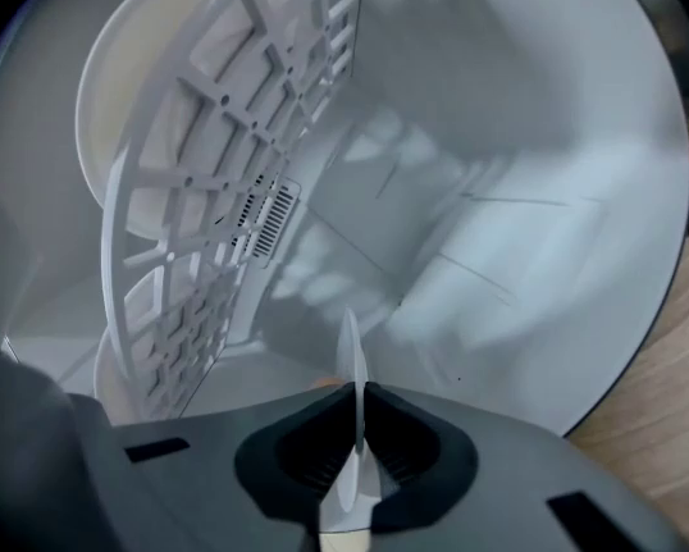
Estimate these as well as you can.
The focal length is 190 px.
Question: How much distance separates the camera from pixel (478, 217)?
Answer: 13.8 cm.

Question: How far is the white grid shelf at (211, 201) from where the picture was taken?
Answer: 9.7 cm.

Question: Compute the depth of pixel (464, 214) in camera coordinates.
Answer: 15.8 cm.

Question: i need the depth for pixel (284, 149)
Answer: 14.0 cm.

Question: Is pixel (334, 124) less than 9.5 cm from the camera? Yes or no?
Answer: No.

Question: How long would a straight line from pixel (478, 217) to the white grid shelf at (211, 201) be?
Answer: 19.1 cm.

